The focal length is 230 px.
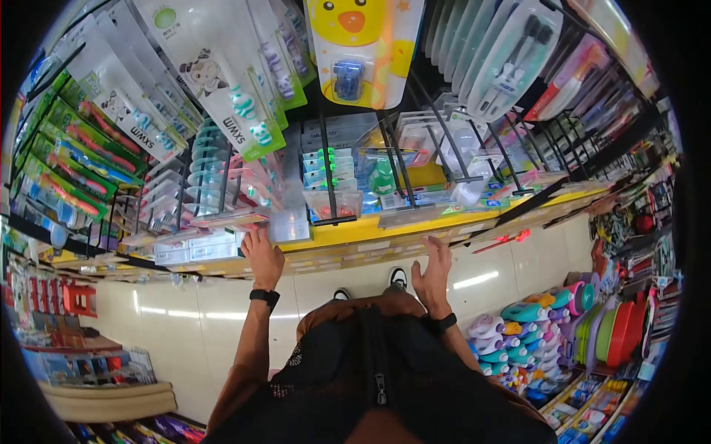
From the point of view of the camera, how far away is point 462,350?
0.347 metres

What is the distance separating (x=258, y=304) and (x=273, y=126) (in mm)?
365

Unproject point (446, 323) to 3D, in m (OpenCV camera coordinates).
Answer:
(0.206, 0.209, 0.382)

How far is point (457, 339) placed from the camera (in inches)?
14.23

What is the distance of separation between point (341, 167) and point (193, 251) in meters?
0.531

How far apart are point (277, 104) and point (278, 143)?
43 millimetres

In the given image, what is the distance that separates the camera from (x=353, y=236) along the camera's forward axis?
2.028 ft

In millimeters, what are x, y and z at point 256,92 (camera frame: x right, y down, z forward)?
(-69, -100, 153)

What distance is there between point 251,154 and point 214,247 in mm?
460

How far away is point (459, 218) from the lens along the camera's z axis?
596mm

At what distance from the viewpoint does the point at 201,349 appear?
117.4 centimetres

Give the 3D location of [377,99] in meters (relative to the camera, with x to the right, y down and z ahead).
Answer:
(0.037, -0.127, 0.218)

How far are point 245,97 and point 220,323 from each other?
1604 mm

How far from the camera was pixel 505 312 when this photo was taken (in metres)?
1.130

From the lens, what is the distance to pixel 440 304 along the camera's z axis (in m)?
0.407

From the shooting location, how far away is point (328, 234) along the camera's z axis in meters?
0.613

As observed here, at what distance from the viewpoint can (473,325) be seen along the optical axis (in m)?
1.139
